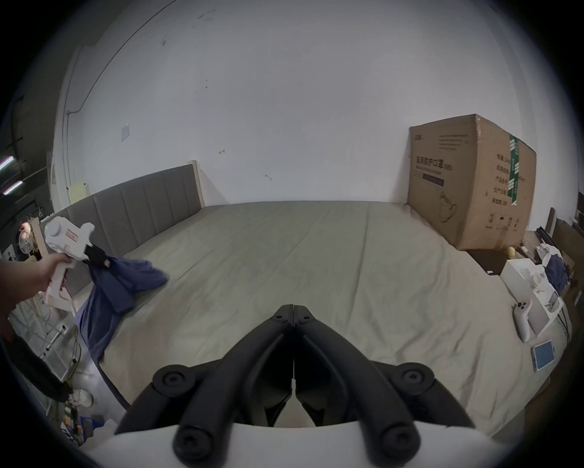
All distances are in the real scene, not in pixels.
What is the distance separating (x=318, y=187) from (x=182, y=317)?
99.7 cm

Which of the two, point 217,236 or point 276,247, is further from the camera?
point 217,236

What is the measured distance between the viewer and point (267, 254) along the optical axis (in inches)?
21.44

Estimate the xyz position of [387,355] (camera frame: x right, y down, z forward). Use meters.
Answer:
(0.163, 0.205, 0.217)

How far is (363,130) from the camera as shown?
862 millimetres

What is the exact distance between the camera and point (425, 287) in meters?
0.334

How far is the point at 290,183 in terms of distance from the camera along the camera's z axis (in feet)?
3.615

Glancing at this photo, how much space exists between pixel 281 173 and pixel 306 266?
792 millimetres

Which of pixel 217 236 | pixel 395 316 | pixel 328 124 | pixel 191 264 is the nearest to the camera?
pixel 395 316

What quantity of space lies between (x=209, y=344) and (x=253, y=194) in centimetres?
105.6

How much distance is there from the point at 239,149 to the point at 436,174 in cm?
117.2

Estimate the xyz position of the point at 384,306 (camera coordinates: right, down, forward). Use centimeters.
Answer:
(19.8, 15.3, 31.4)

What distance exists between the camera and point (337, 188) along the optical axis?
1055 mm

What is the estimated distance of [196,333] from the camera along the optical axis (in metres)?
0.282

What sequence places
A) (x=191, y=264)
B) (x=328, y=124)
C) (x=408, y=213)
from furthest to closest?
(x=328, y=124), (x=408, y=213), (x=191, y=264)

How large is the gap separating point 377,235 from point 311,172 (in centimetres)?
62.5

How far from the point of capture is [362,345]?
24.6 centimetres

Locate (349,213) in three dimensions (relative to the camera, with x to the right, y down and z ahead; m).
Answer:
(0.289, -0.104, 0.833)

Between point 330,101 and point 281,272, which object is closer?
point 281,272

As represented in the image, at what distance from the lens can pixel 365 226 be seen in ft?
2.218

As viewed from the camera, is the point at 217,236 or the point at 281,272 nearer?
the point at 281,272

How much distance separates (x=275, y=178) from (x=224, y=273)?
806mm

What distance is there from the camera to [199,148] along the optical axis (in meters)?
1.101
